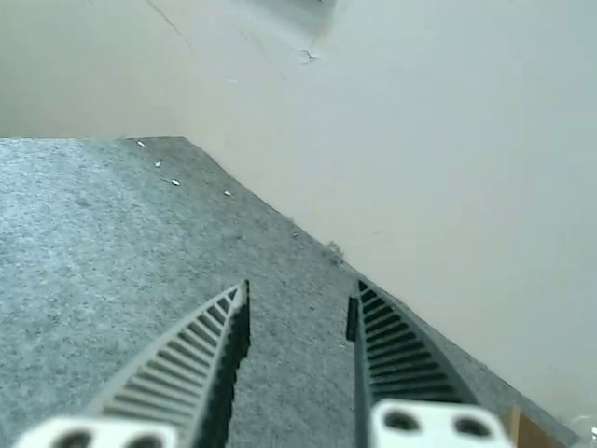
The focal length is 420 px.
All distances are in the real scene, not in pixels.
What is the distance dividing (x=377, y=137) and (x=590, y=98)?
22.6cm

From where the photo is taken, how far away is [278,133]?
24.30 inches

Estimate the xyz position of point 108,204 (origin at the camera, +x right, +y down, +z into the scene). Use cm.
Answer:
(-18.9, -2.1, 42.6)

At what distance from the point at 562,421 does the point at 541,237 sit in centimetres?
23.1

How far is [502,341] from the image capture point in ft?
1.727

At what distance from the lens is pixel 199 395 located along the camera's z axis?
0.081 metres

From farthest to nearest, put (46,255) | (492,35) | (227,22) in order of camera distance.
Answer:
(227,22) > (492,35) > (46,255)

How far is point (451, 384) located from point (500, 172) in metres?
0.454

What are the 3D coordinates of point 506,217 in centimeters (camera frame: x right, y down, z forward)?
(24.3, -1.0, 49.0)

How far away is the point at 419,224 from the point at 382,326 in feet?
1.527

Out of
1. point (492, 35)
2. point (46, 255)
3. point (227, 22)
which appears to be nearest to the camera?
point (46, 255)

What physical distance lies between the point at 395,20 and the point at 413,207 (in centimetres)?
22.5

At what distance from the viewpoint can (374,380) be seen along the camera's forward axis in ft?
0.292

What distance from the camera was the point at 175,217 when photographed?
18.29 inches

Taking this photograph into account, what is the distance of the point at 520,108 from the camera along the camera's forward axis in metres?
0.452

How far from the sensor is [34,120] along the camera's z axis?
0.929 m

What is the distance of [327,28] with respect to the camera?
21.25 inches

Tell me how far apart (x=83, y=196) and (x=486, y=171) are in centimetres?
43.7

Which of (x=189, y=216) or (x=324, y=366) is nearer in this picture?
(x=324, y=366)

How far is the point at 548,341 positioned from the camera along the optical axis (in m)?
0.499

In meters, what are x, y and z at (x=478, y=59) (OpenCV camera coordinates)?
(0.199, -0.181, 0.460)

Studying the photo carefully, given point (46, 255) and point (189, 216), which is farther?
point (189, 216)

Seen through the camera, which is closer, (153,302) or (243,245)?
(153,302)
